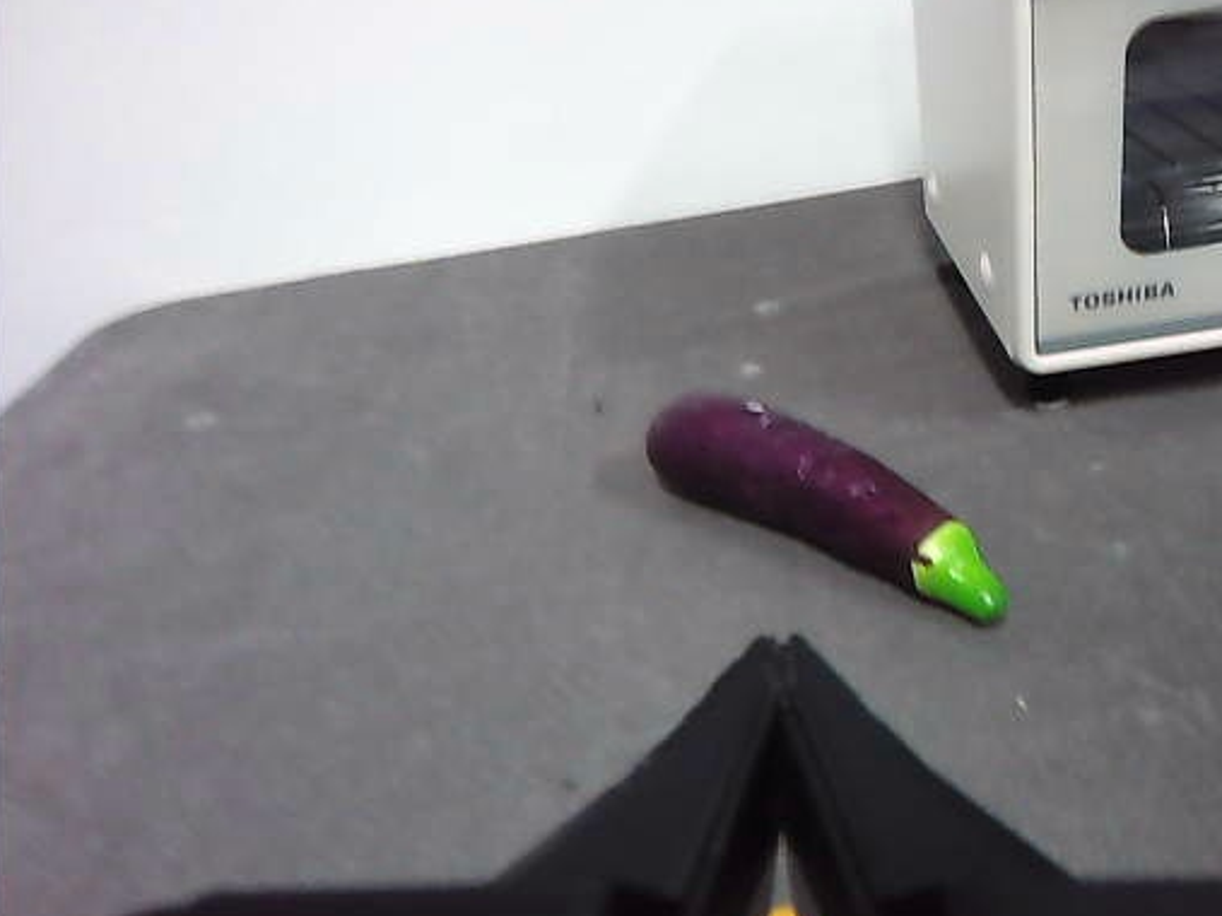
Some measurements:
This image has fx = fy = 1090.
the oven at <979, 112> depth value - 45 centimeters
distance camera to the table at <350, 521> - 46 centimeters
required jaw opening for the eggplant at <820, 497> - 4 centimeters
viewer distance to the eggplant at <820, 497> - 38 centimeters
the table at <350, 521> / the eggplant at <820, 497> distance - 21 centimeters
